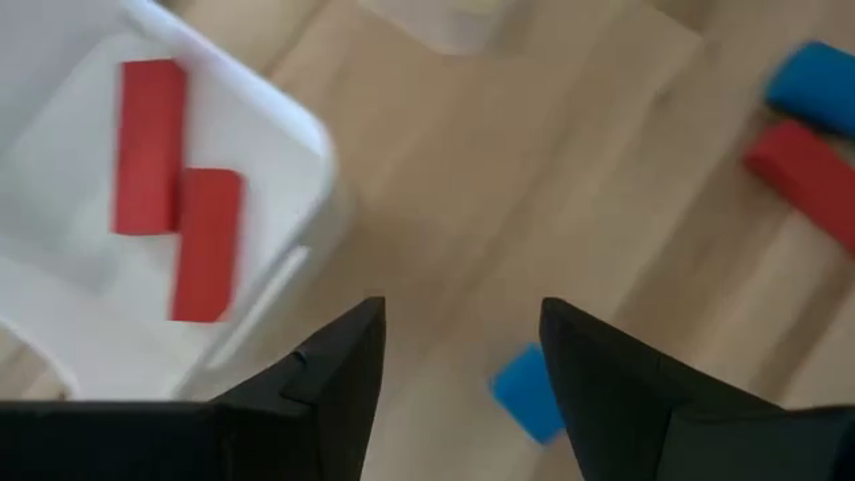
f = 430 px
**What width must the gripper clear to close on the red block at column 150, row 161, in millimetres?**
I'd say 31 mm.

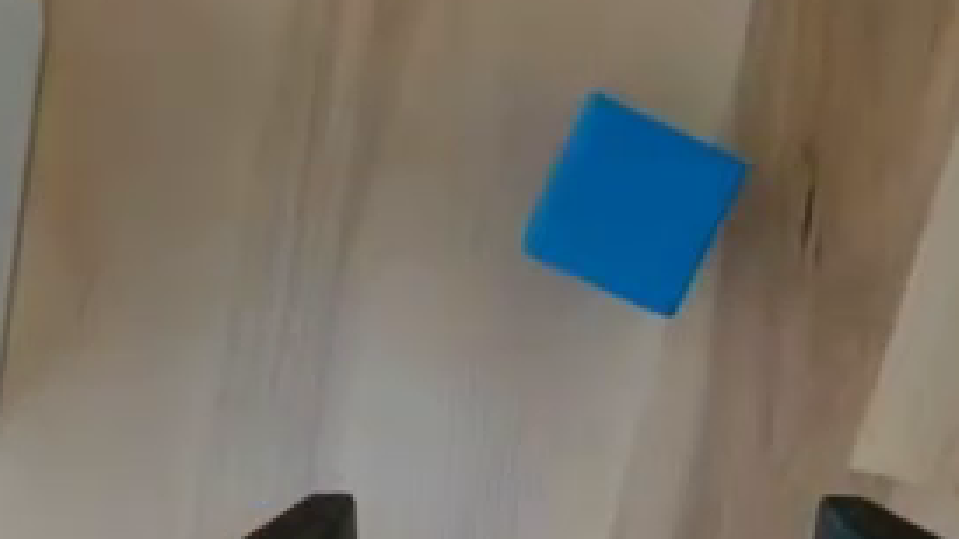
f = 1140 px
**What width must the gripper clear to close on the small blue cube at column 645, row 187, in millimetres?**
I'd say 30 mm.

